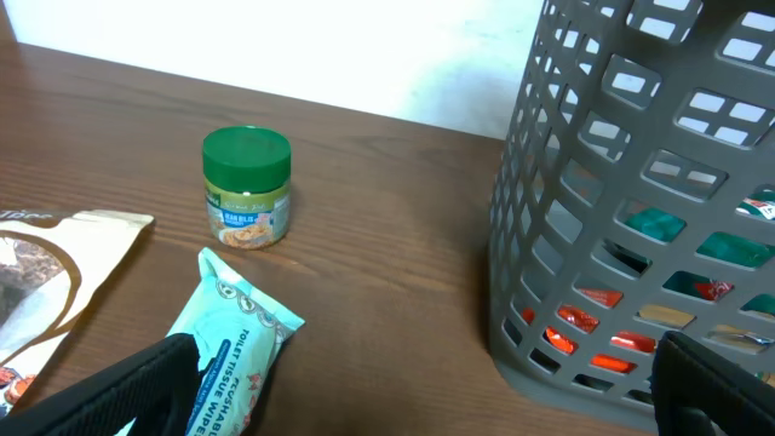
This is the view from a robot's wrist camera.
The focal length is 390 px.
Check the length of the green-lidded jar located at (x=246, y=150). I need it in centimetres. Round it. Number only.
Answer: 10
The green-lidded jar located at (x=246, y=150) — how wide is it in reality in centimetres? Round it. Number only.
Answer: 6
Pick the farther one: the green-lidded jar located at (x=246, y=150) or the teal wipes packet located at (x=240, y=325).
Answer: green-lidded jar
